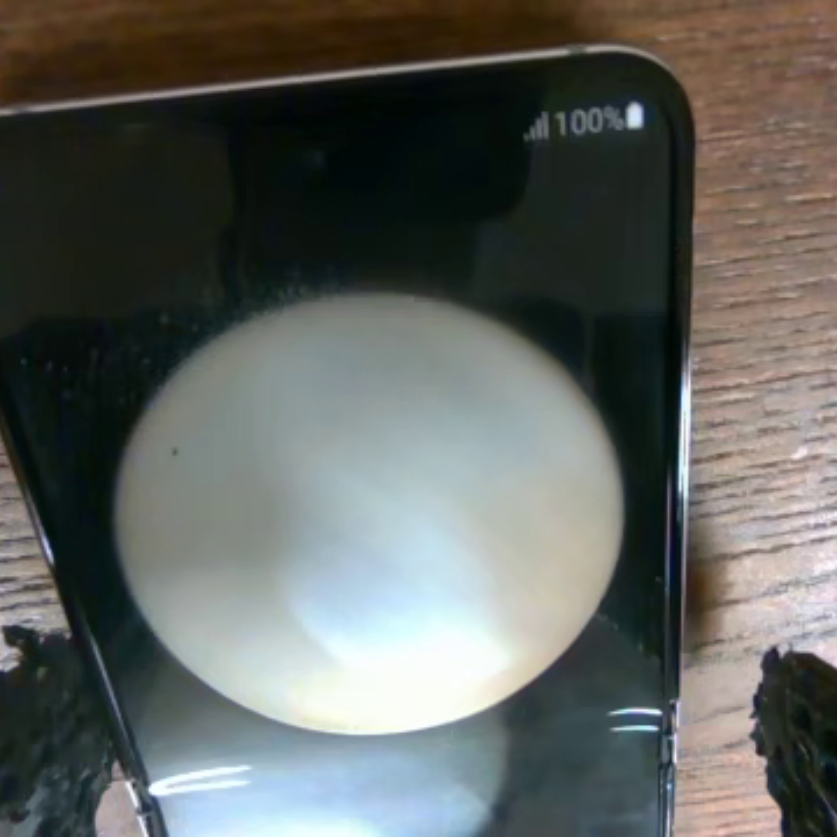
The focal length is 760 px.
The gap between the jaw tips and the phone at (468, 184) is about 0.061 m.
